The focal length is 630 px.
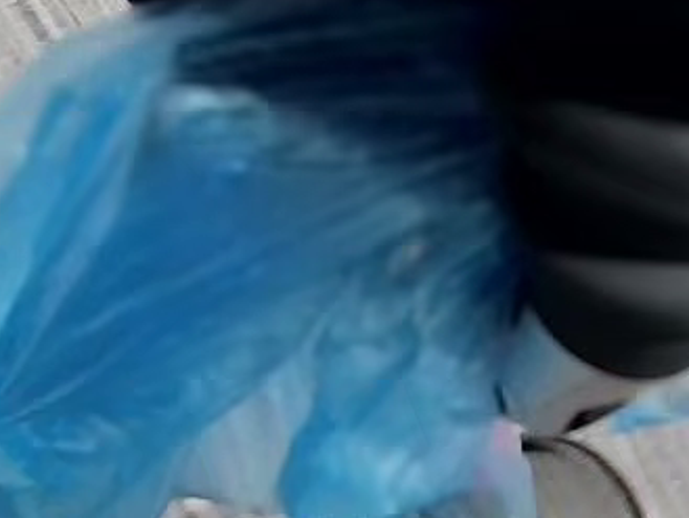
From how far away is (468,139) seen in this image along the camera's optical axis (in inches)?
3.27

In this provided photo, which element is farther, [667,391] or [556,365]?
[667,391]

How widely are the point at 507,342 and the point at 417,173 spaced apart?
0.030 m

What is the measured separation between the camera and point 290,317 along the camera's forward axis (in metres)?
0.110

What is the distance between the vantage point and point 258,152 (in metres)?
0.092

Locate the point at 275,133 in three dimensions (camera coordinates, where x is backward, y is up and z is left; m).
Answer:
(-0.090, 0.016, 0.009)

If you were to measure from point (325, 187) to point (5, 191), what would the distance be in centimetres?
5.3

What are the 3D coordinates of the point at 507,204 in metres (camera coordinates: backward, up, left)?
(-0.080, 0.007, -0.021)

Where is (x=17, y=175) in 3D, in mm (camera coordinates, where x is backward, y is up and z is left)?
(-107, 12, 49)

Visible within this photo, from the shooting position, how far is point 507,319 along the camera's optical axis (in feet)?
0.313

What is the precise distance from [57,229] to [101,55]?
0.030m

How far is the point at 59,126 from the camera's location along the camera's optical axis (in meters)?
0.099

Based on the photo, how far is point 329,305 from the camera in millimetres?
107

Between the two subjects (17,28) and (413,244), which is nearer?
(413,244)

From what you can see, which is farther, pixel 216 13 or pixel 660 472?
pixel 660 472

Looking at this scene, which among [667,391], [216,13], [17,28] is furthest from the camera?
[17,28]

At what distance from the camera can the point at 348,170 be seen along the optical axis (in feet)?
0.295

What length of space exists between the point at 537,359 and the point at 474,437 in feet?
0.113

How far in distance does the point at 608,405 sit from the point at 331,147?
0.052m

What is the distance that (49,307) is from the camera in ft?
0.380

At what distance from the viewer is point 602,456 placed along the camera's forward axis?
724 millimetres

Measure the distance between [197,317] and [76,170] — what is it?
0.094ft

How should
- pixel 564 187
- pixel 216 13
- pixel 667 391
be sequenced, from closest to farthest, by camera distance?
pixel 564 187, pixel 216 13, pixel 667 391
